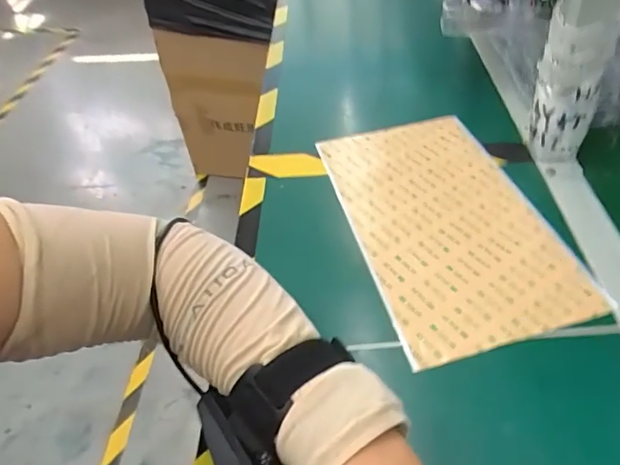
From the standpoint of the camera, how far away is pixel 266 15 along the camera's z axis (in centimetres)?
139.9

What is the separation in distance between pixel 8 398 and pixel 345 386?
4.110ft

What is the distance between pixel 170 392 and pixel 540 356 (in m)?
1.060

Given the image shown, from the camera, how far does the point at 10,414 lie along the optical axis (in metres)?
1.230

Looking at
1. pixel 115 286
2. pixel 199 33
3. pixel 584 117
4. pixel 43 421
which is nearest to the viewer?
pixel 115 286

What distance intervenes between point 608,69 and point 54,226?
1.750ft

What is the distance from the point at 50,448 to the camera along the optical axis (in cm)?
117.4

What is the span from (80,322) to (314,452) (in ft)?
0.442

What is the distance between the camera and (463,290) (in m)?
0.384

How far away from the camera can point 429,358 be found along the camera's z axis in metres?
0.341

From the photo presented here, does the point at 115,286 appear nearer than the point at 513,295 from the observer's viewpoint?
Yes

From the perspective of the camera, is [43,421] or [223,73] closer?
[43,421]

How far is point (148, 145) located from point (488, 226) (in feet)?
6.548

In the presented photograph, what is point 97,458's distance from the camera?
1164 millimetres

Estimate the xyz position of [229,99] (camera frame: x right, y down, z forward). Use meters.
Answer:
(-0.256, -0.439, 1.706)

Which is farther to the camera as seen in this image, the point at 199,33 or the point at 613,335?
the point at 199,33

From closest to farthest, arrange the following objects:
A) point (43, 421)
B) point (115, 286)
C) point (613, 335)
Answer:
point (115, 286), point (613, 335), point (43, 421)

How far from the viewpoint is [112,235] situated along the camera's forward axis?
0.940ft

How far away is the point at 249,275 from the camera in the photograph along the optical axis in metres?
0.303

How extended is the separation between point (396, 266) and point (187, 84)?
1497mm

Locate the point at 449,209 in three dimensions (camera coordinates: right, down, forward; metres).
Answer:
(0.133, -0.021, 0.456)

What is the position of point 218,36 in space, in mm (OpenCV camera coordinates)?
(-260, -582, 1540)

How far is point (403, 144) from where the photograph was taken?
1.765 feet
